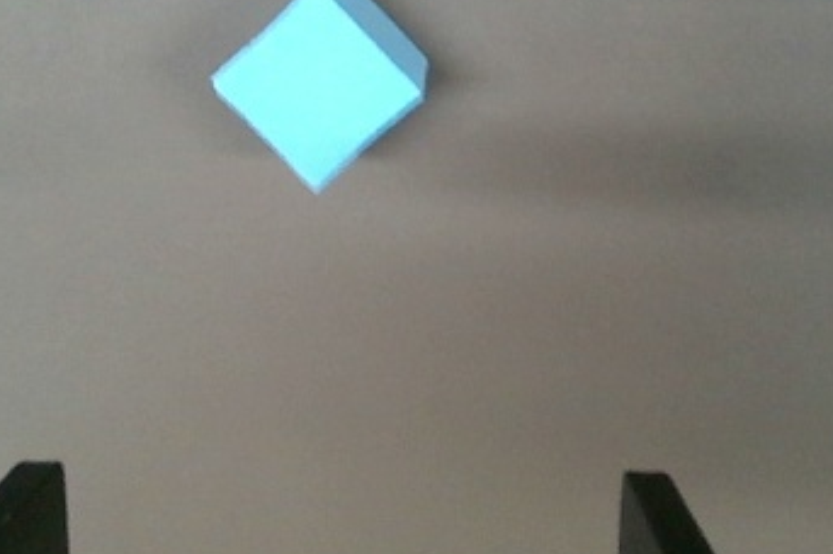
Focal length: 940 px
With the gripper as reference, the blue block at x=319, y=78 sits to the left.
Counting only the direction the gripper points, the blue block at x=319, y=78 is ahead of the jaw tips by 20cm.
